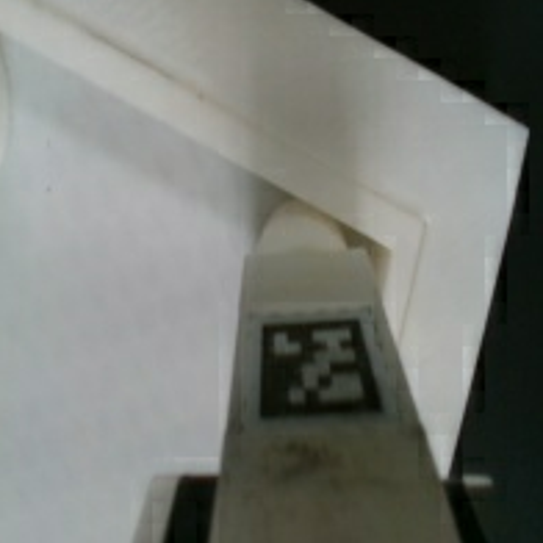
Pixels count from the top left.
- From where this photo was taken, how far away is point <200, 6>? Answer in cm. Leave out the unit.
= 10.9
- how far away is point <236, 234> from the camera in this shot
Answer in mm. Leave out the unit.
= 143
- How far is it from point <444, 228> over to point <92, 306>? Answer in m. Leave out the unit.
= 0.112
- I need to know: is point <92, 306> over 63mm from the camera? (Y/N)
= Y
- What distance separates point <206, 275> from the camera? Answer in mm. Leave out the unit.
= 146
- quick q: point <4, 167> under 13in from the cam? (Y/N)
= Y
